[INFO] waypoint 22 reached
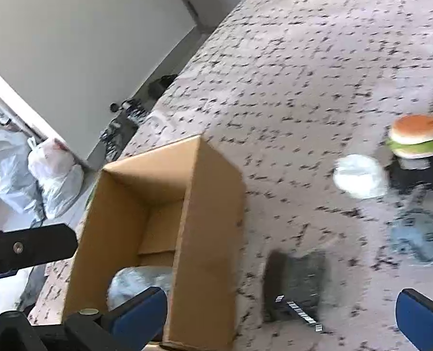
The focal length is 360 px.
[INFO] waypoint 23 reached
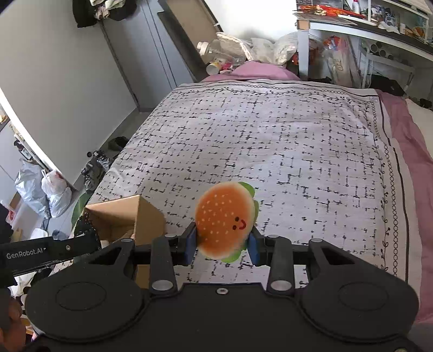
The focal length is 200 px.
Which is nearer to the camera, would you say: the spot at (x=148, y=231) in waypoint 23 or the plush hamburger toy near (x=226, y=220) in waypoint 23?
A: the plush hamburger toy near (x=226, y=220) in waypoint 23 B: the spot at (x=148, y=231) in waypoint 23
A
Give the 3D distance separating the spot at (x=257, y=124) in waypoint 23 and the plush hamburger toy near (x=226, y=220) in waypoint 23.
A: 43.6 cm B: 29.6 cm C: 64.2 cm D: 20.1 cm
A
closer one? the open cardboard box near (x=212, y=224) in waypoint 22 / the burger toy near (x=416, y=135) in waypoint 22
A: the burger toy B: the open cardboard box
A
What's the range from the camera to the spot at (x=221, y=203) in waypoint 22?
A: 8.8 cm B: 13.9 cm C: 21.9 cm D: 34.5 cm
D
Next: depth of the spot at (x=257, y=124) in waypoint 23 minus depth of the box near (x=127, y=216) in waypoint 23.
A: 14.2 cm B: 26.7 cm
A
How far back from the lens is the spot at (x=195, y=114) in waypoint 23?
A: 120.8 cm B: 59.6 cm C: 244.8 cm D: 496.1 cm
B
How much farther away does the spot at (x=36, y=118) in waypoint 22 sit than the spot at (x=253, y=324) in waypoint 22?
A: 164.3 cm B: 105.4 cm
B
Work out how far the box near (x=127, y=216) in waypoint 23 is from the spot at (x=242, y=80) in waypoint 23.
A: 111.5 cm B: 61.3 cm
B
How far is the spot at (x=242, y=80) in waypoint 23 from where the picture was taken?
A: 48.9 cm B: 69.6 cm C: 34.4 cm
B
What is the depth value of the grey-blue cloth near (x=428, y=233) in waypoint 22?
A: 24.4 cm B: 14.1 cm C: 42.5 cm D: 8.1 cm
A
